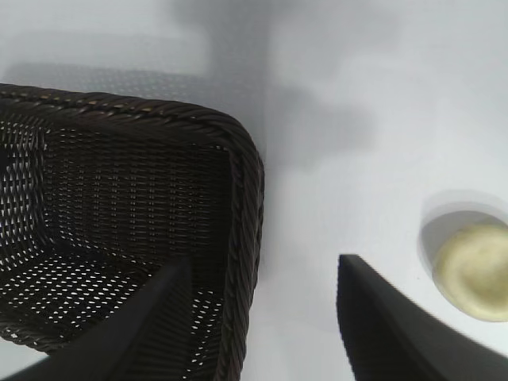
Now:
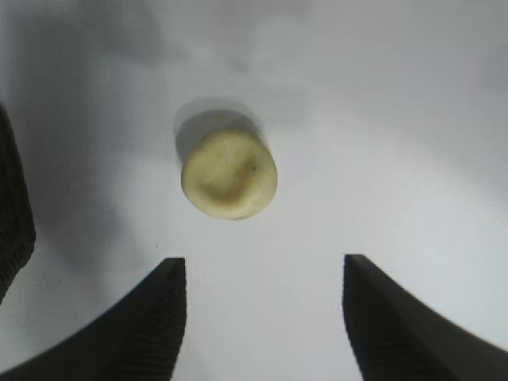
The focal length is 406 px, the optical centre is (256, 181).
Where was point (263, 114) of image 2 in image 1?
out of view
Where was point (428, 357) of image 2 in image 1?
on the gripper
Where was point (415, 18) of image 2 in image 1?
out of view
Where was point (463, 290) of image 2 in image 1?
out of view
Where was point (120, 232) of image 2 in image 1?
hidden
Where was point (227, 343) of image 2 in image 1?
out of view
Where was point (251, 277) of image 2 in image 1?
out of view
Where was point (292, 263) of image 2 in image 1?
out of view
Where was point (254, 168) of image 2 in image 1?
out of view
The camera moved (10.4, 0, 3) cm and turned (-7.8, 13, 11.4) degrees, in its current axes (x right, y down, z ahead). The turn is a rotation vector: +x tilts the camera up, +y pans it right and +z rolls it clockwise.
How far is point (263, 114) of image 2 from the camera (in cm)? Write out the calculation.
Match in image 1: out of view, so can't triangulate
Estimated depth: about 26.9 cm
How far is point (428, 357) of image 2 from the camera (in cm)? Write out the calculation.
Match in image 1: it moves with the camera, so can't triangulate
Estimated depth: about 6.9 cm
